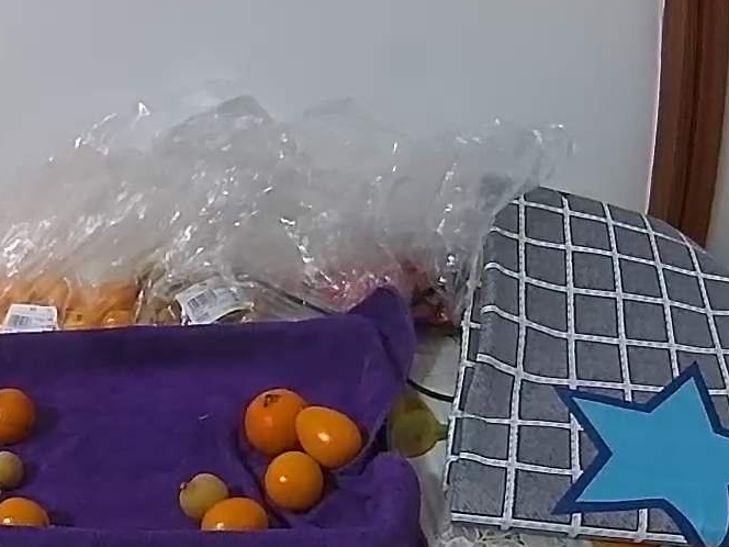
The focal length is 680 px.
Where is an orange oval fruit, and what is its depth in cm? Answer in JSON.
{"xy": [270, 421], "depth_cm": 41.3}
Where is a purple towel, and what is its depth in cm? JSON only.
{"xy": [136, 411], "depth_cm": 47.7}
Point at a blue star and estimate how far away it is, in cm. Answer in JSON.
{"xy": [666, 451], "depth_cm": 36.8}
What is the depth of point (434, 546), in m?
0.361
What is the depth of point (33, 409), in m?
0.458
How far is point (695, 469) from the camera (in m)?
0.353
